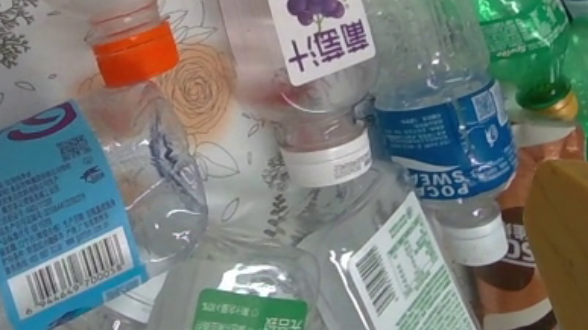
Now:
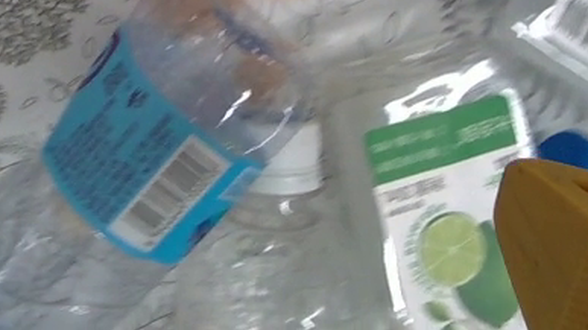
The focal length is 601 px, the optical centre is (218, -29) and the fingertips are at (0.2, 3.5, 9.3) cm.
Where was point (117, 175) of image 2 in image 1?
[44, 234]
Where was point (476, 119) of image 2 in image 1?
[280, 314]
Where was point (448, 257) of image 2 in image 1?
out of view
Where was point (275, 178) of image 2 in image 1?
[127, 297]
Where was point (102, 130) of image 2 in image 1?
[48, 187]
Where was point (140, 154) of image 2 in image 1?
[73, 224]
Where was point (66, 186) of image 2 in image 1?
out of view
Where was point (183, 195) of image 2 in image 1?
[82, 277]
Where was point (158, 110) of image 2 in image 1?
[106, 193]
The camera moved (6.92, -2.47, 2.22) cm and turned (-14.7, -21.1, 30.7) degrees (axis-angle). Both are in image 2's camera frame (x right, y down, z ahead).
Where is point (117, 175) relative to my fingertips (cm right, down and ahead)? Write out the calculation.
Same point in image 1: (44, 234)
Lens distortion: small
Corrected for the turn = (44, 234) rotated by (14.7, 21.1, -30.7) degrees = (372, 61)
Shift in x = 372 - 117 = 255 px
Pixels from centre = 372 - 218 = 154 px
Depth = (focal length * move right - pixels from centre * move ahead) / shift = (601 * 6.92 - 154 * 2.22) / 255 = (4158.92 - 341.88) / 255 = 3817.04 / 255 = 15.0 cm
Right of the camera = (x - centre x) * depth / focal length = (117 - 218) * 15.0 / 601 = -2.5 cm
Down from the camera = (y - centre y) * depth / focal length = (175 - (-29)) * 15.0 / 601 = 5.1 cm
Offset = (right, down, depth) - fingertips = (-2.5, 5.1, 15.0) - (0.2, 3.5, 9.3) = (-2.7, 1.6, 5.7) cm
Between the fingers? no
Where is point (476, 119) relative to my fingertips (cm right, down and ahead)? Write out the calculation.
Same point in image 1: (280, 314)
Lens distortion: small
Corrected for the turn = (280, 314) rotated by (14.7, 21.1, -30.7) degrees = (641, 33)
Shift in x = 641 - 476 = 165 px
Pixels from centre = 641 - 218 = 423 px
Depth = (focal length * move right - pixels from centre * move ahead) / shift = (601 * 6.92 - 423 * 2.22) / 165 = (4158.92 - 939.06) / 165 = 3219.86 / 165 = 19.5 cm
Right of the camera = (x - centre x) * depth / focal length = (476 - 218) * 19.5 / 601 = 8.4 cm
Down from the camera = (y - centre y) * depth / focal length = (119 - (-29)) * 19.5 / 601 = 4.8 cm
Offset = (right, down, depth) - fingertips = (8.4, 4.8, 19.5) - (0.2, 3.5, 9.3) = (8.2, 1.3, 10.2) cm
Between the fingers? no
